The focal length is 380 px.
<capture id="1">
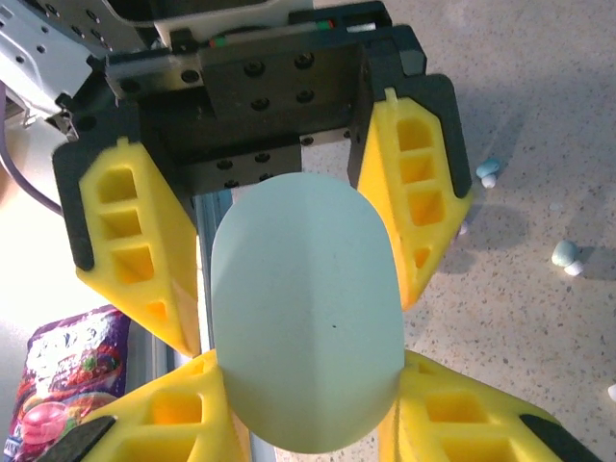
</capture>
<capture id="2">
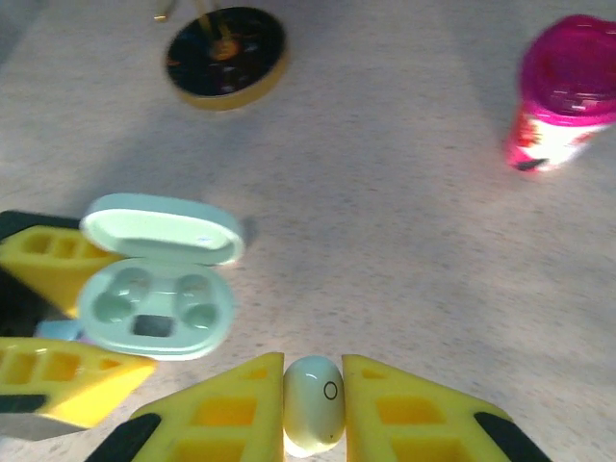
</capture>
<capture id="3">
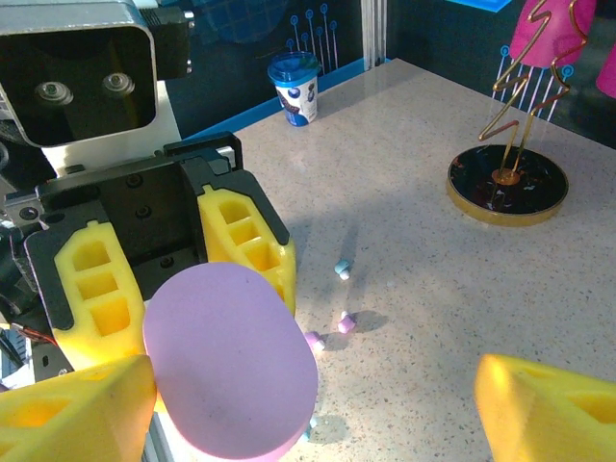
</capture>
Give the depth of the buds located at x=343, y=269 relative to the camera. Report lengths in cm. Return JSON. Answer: {"answer_cm": 47.1}
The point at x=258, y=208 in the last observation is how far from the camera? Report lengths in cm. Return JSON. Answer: {"answer_cm": 15.0}
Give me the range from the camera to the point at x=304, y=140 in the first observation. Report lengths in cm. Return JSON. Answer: {"answer_cm": 15.8}
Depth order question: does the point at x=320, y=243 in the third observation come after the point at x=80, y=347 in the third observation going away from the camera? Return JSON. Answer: {"answer": true}
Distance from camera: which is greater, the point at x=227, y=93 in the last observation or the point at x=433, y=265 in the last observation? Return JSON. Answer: {"answer": "point at x=227, y=93 in the last observation"}
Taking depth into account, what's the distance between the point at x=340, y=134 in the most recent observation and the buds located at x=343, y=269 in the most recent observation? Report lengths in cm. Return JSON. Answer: {"answer_cm": 31.5}
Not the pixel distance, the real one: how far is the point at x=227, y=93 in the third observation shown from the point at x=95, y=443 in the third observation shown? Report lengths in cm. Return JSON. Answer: {"answer_cm": 78.6}
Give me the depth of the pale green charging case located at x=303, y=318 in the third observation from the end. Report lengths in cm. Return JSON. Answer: {"answer_cm": 7.8}
